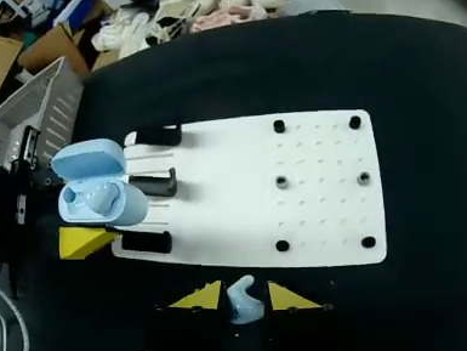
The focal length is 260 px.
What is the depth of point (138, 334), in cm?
24.8
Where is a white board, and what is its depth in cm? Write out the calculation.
Pixel: (228, 216)
Opposite edges: (243, 118), (250, 266)
Apparent size = √((250 - 243)² + (266 - 118)²) = 148 px
Physical size ≈ 15.7 cm
Depth = focal length · physical size / apparent size = 260 · 15.7 / 148 = 27.6 cm
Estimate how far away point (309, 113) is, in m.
0.262
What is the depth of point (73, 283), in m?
0.284
